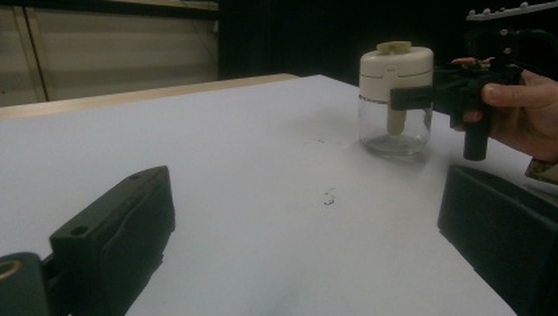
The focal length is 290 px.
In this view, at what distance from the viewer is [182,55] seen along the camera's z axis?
168.1 centimetres

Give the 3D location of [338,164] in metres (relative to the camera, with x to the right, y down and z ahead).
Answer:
(0.067, 0.008, 0.329)

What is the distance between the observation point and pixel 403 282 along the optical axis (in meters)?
0.20

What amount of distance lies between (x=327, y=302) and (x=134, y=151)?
230 mm

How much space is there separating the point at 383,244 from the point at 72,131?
0.33 meters

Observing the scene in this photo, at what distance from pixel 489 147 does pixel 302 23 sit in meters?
0.80

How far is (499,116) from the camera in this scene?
33.1 centimetres

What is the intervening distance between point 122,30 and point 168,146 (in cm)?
138.5

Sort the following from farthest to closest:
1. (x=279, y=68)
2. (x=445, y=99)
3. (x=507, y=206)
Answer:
(x=279, y=68), (x=445, y=99), (x=507, y=206)

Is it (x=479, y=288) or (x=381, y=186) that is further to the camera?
(x=381, y=186)

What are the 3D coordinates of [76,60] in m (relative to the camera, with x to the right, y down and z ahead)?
(-0.906, -0.437, 1.285)

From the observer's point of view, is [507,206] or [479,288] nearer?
[507,206]

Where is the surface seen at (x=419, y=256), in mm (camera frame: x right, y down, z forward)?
(108, 76, 220)

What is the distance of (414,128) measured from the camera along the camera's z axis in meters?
0.33

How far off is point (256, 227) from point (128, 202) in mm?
162

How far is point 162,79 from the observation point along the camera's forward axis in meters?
1.66

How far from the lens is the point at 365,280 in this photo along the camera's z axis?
0.634 feet

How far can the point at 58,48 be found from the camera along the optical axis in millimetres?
1210

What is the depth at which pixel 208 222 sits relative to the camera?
22.0cm

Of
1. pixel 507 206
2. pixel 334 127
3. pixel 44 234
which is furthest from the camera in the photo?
pixel 334 127

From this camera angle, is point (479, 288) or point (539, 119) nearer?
point (479, 288)

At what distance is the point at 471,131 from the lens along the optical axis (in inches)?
13.25

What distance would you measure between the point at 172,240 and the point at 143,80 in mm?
1610
